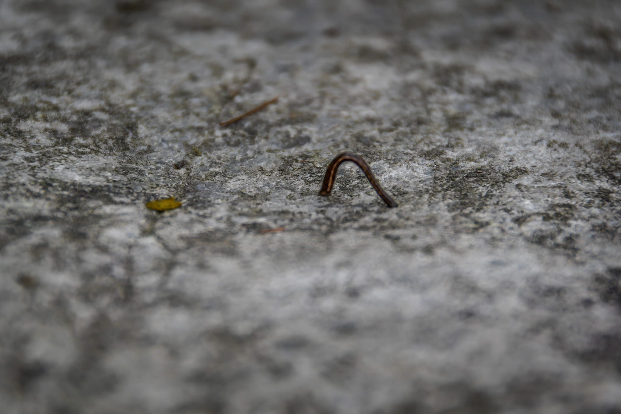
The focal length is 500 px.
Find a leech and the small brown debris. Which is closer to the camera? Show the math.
Leech: pixel (364, 169), depth ≈ 8.0 cm
Small brown debris: pixel (249, 111), depth ≈ 10.5 cm
Compare the depths: 8.0 < 10.5
Closer to the camera: leech
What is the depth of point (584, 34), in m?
0.128
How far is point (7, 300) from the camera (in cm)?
6.4
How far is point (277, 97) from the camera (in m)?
0.110
